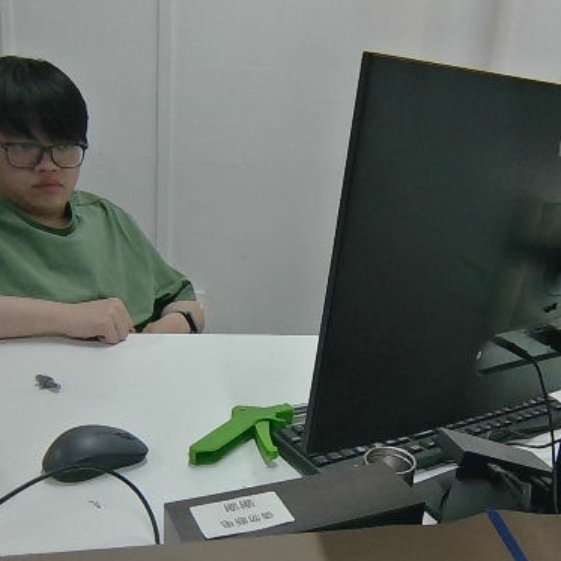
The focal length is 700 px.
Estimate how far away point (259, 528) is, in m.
0.59
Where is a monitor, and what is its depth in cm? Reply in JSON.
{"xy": [491, 256], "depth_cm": 60.5}
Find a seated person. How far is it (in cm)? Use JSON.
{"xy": [24, 256], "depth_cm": 119.7}
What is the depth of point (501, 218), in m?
0.59
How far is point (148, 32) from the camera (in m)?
2.03
